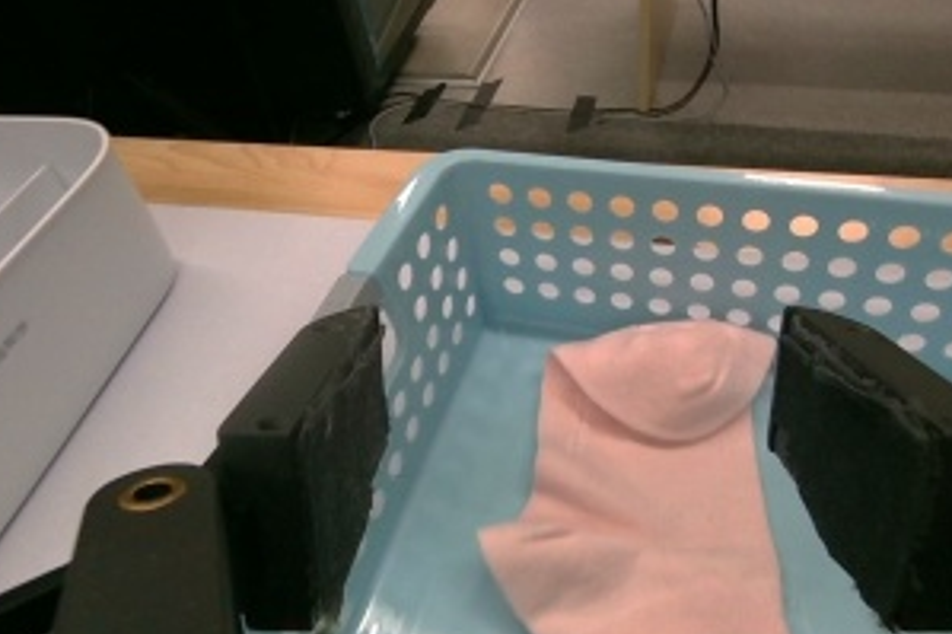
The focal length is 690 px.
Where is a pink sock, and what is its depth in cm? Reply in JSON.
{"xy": [632, 562], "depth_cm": 21.7}
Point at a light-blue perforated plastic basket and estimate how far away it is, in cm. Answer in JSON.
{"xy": [526, 253], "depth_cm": 27.2}
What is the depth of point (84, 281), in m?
0.282
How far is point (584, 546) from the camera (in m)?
0.215
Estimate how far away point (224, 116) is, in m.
1.461
